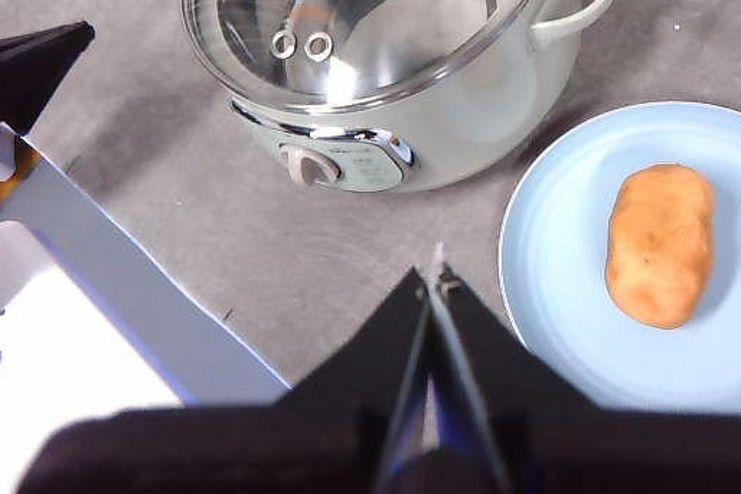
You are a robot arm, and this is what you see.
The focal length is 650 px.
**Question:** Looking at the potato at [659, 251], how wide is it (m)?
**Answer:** roughly 0.053 m

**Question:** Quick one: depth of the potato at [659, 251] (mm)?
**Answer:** I'd say 346 mm.

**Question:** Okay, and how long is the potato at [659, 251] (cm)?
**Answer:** around 9.0 cm

